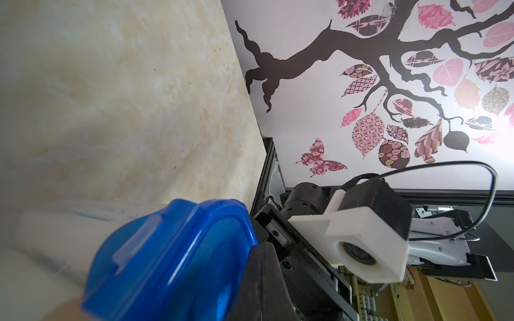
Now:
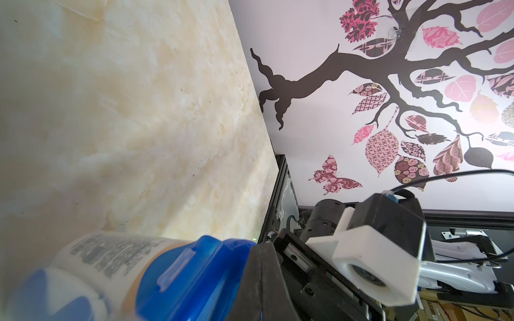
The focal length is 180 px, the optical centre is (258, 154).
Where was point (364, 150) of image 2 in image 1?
[351, 133]
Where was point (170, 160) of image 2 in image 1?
[146, 153]
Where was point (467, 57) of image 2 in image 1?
[458, 39]
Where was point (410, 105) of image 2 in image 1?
[399, 89]
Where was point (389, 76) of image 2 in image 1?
[381, 57]
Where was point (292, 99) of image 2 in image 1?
[281, 80]
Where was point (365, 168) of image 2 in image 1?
[351, 151]
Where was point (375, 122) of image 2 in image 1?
[363, 105]
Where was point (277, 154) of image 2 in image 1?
[265, 137]
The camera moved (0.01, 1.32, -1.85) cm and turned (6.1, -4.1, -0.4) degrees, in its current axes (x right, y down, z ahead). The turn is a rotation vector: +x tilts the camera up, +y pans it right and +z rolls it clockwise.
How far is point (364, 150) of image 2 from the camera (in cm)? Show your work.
In image 1: (351, 133)
Lens distortion: small
Without the rotation = (351, 133) rotated by (-6.1, 4.1, 0.4) degrees = (367, 153)
Shift in x = 367 - 364 = 3 px, too small to triangulate
Depth ≈ 60.3 cm
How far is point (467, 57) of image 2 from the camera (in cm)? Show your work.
In image 1: (458, 39)
Lens distortion: small, but non-square pixels can throw off triangulation
Depth ≈ 40.9 cm
